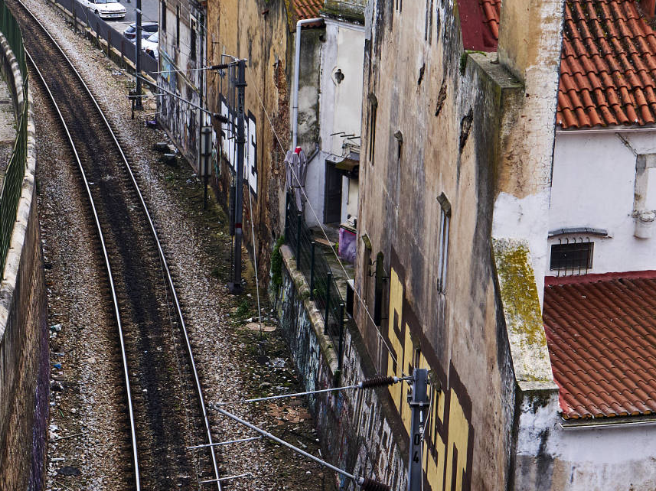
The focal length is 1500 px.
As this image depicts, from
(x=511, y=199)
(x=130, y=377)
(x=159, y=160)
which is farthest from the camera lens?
(x=159, y=160)

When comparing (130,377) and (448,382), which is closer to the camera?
(448,382)

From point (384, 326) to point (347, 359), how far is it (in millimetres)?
3541

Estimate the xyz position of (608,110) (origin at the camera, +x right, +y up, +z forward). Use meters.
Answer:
(3.87, 1.87, 21.44)

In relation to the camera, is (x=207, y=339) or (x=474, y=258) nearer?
(x=474, y=258)

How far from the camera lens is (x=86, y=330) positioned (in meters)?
37.3

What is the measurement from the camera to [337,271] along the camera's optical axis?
34.8 metres

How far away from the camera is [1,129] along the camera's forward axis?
154ft

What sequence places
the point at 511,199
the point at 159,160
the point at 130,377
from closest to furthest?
the point at 511,199
the point at 130,377
the point at 159,160

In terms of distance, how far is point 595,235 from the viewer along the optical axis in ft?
72.5

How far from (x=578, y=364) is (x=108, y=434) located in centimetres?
1476

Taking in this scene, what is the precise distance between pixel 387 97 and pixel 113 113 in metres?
32.1

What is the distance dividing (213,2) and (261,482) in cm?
2263

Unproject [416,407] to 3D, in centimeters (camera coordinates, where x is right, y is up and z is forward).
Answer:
(115, -212, 1971)

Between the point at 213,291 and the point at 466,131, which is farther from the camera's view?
the point at 213,291

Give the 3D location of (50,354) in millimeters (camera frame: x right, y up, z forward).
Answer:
(-6643, -2617, 35457)

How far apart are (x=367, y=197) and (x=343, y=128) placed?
8.95m

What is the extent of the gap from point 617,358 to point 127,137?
36.9m

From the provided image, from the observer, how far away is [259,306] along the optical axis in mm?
39565

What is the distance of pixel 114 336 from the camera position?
121 feet

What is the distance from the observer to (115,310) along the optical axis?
38.5 m

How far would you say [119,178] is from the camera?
162 feet

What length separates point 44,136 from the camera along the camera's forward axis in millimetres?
53591
